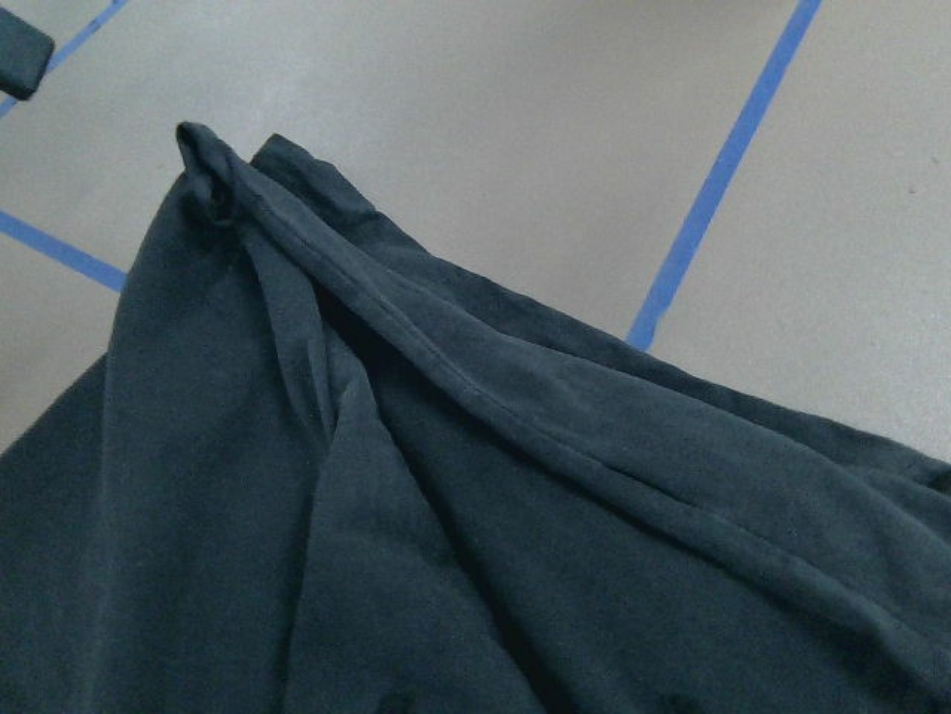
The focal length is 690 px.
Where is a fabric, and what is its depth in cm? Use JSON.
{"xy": [348, 476], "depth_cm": 22.7}
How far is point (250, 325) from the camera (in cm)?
27.1
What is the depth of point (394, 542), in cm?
21.7
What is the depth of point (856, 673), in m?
0.19
